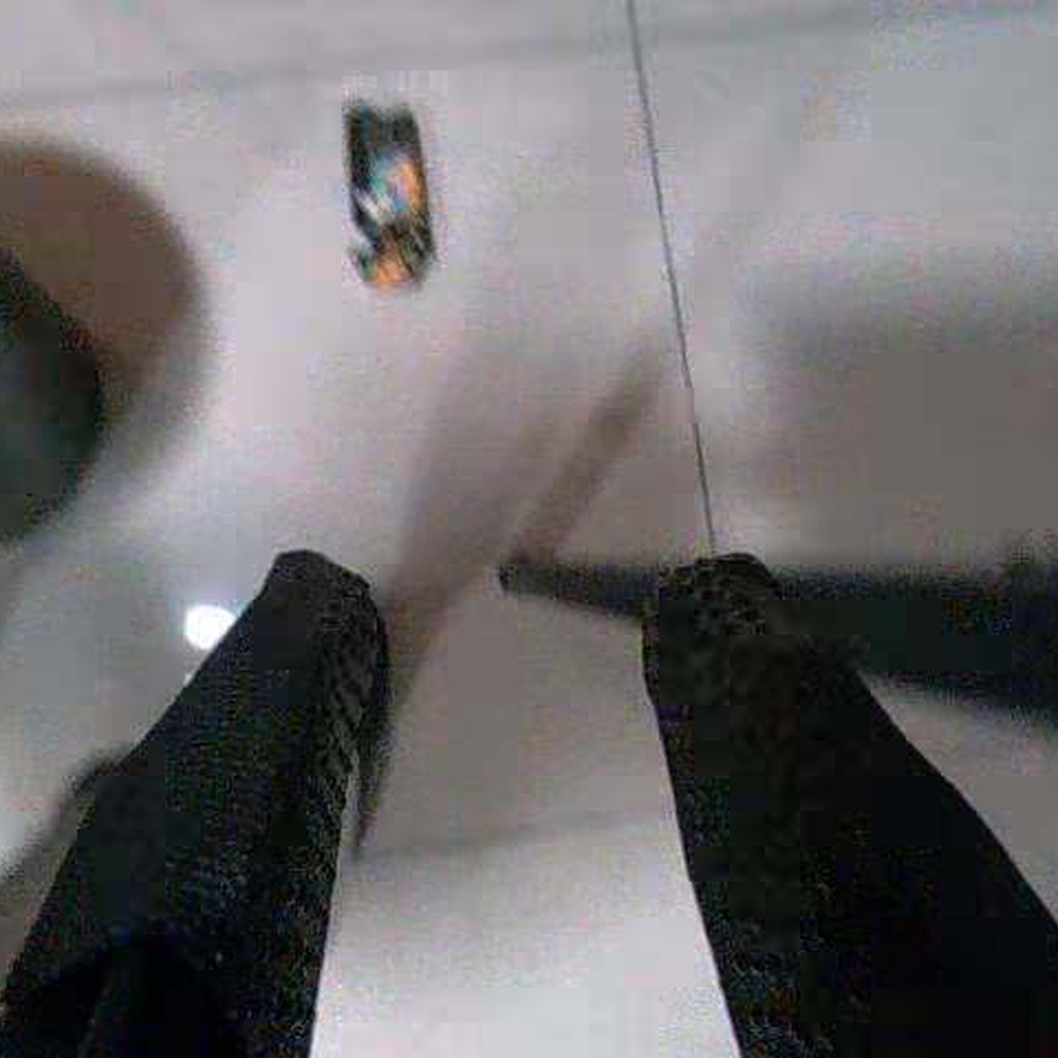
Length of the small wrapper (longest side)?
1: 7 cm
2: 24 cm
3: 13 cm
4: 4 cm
3
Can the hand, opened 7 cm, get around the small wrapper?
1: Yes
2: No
1
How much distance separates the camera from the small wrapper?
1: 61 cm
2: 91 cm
1
